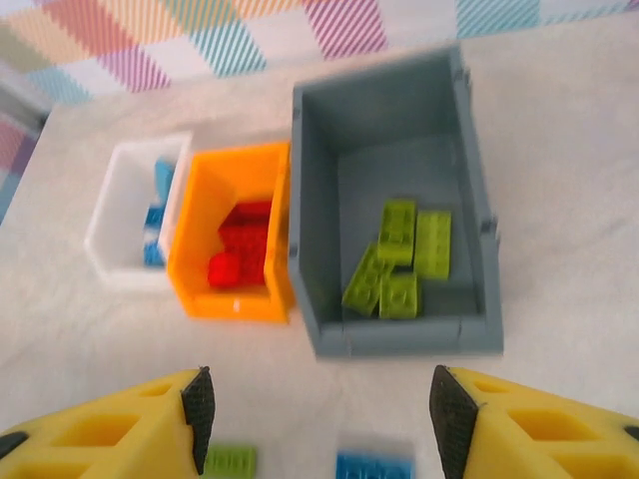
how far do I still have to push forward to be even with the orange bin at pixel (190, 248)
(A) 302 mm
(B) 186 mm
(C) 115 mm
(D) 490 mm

(A)

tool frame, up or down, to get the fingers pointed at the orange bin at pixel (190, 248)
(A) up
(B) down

(B)

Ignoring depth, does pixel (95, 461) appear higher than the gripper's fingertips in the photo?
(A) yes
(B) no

(B)

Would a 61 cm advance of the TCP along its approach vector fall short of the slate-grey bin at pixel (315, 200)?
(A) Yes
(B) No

(B)

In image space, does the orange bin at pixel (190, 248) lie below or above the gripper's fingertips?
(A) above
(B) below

(A)

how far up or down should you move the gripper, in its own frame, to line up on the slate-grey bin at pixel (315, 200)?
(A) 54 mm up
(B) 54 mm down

(B)

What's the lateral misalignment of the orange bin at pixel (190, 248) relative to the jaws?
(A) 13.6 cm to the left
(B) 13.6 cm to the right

(A)

